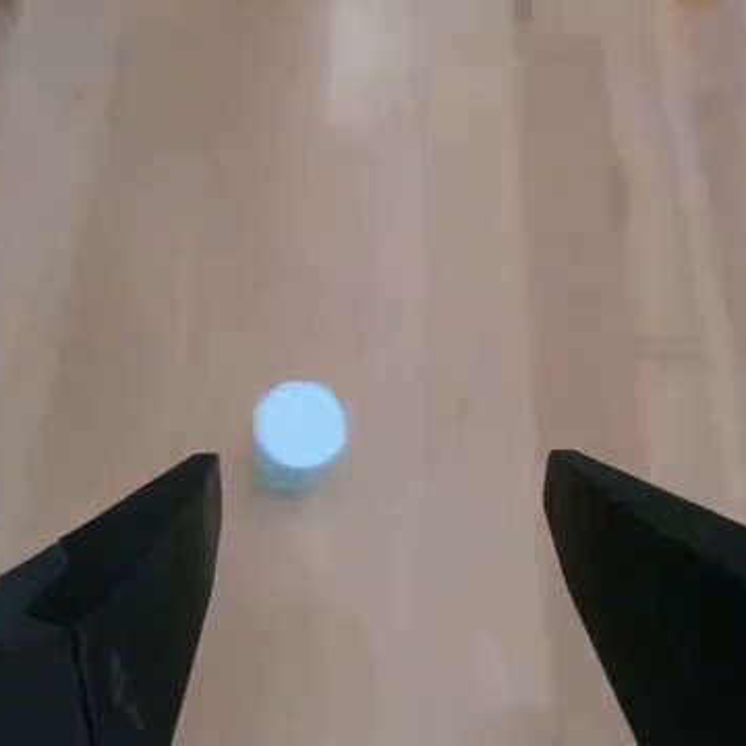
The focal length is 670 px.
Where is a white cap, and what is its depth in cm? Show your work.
Location: (301, 427)
Opposite edges: (253, 437), (347, 437)
Span in pixels = 347 - 253 = 94 px
Real span ≈ 2.7 cm
Depth = focal length × real span / span in pixels = 670 × 2.7 / 94 = 19.2 cm
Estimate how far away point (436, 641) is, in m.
0.238
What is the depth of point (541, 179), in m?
0.318
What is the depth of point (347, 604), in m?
0.238
